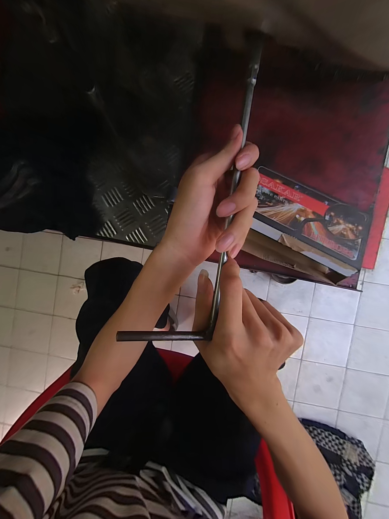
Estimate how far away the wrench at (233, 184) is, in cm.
15.6
